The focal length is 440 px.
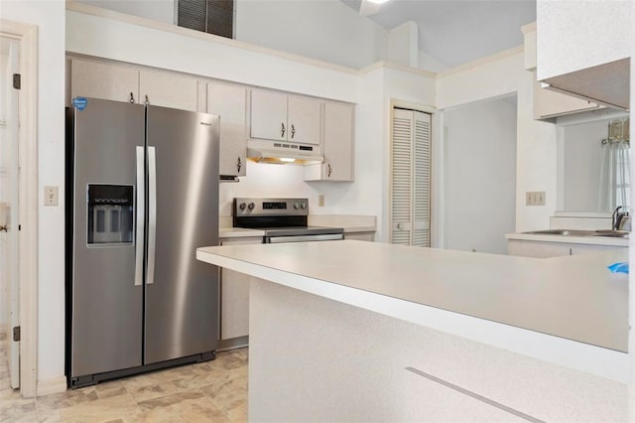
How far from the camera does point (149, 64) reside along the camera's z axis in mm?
3219

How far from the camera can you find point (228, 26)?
3.96m

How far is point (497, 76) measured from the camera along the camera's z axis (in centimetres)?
390

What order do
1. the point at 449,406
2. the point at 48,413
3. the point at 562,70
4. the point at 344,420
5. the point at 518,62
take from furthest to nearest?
the point at 518,62 > the point at 48,413 > the point at 344,420 > the point at 449,406 > the point at 562,70

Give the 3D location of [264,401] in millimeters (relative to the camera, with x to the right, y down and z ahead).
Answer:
(-217, 778, 1807)

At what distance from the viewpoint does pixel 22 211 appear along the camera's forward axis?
2.47 meters

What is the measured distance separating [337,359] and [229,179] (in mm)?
2588

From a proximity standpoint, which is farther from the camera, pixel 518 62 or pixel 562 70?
pixel 518 62

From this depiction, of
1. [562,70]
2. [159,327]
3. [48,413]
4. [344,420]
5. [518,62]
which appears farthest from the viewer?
[518,62]

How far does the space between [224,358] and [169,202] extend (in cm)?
119

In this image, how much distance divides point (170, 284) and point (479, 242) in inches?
191

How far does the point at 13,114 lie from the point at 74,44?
63cm

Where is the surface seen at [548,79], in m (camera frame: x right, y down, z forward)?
(0.40, -0.23, 0.76)

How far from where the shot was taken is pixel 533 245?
2.95m

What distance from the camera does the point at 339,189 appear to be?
14.9 ft

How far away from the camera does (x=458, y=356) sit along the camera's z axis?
1.02m

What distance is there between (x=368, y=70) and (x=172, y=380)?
3159mm

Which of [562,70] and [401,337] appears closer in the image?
[562,70]

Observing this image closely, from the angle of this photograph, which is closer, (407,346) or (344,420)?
(407,346)

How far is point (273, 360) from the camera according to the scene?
1752 millimetres

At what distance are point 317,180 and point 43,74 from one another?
93.6 inches

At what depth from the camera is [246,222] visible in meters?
3.86

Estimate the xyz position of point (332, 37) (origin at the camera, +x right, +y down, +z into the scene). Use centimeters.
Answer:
(17, -187, 473)
